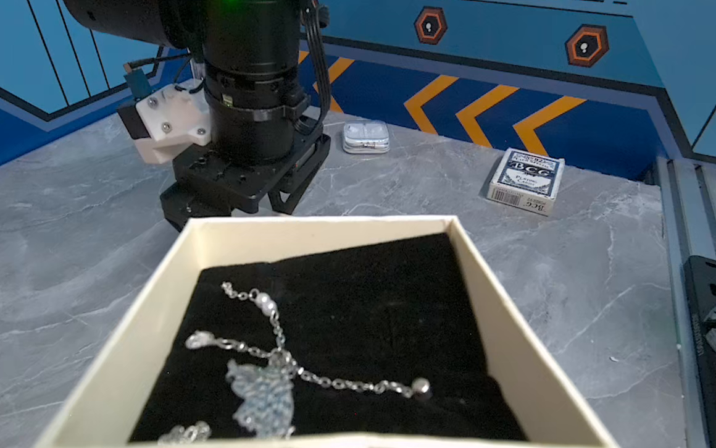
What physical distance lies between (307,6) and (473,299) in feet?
0.602

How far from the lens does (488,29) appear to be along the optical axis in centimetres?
58.9

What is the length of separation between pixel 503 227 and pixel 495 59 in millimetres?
268

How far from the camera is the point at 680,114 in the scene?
1.785 ft

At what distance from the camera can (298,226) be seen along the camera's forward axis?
137mm

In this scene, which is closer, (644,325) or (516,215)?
(644,325)

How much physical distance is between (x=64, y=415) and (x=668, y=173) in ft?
2.115

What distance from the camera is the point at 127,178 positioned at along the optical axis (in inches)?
18.70

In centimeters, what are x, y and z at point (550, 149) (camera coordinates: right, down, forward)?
(26.9, -9.4, 62.2)

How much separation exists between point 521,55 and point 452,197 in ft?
0.773

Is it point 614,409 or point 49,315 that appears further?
point 49,315

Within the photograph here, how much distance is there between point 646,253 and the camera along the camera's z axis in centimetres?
41.7

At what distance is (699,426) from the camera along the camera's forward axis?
11.02 inches

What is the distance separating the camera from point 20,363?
27.4cm

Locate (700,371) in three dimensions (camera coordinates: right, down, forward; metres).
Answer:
(0.247, 0.101, 0.311)

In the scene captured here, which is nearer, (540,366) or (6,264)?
(540,366)

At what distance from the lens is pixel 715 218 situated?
1.541 ft
